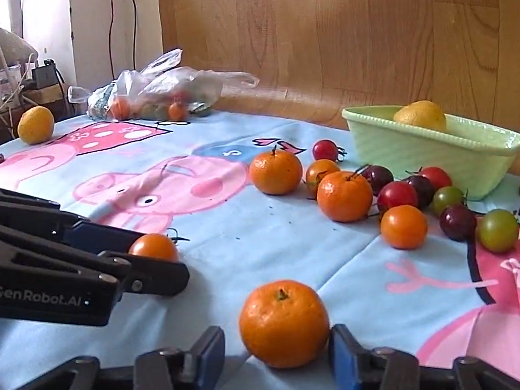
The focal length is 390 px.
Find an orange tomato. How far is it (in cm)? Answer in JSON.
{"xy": [403, 226], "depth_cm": 22.7}
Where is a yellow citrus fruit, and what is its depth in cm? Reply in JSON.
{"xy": [35, 127], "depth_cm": 50.9}
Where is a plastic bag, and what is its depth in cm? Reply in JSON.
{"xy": [138, 95], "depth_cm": 58.5}
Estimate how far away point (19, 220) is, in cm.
17.2
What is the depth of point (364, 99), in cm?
53.5
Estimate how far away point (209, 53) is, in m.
0.68
